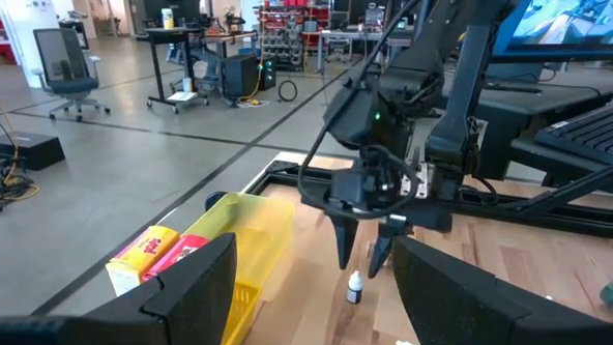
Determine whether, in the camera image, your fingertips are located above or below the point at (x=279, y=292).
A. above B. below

A.

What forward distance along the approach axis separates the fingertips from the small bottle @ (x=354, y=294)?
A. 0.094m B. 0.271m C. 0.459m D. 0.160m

B.

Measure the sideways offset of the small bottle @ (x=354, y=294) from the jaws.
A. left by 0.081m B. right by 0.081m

B.

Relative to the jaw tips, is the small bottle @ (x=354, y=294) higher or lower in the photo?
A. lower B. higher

A.

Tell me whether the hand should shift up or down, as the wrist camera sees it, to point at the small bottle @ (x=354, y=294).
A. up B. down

B.

